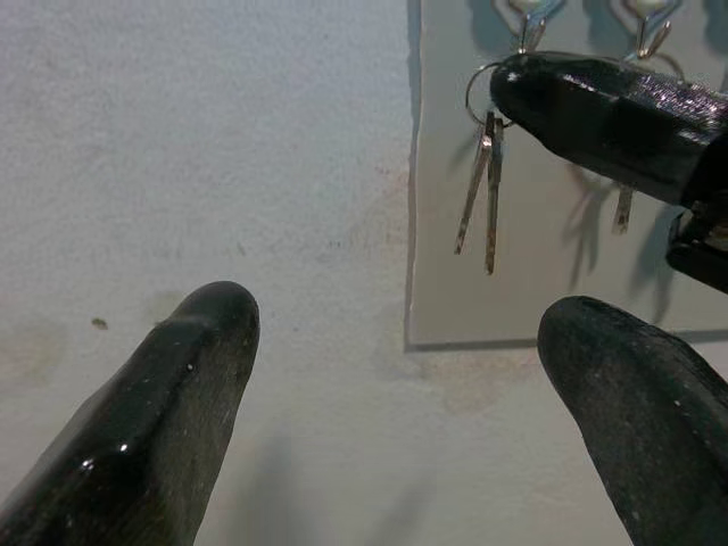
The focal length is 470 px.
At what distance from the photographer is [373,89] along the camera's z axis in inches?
9.36

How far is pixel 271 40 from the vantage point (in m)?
0.225

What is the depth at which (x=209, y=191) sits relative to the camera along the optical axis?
251 mm

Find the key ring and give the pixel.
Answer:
[482, 91]

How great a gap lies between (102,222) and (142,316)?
6.0cm

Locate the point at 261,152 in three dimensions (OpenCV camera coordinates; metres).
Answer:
(-0.059, -0.064, 0.245)

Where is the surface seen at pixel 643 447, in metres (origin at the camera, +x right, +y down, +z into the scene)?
(0.042, 0.027, 0.070)

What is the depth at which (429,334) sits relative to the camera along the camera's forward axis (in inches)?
11.72

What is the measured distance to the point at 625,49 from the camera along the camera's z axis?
227mm

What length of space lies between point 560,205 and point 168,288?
233mm

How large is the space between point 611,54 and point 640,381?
0.216 m

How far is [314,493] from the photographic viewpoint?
0.344 metres

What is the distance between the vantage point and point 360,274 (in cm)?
27.8

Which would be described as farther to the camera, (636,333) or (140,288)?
(140,288)

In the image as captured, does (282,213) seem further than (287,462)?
No

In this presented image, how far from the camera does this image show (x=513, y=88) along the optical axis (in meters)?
0.131

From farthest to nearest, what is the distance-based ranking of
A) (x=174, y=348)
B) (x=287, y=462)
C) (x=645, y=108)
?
(x=287, y=462)
(x=645, y=108)
(x=174, y=348)

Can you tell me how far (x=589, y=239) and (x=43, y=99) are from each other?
0.998 ft
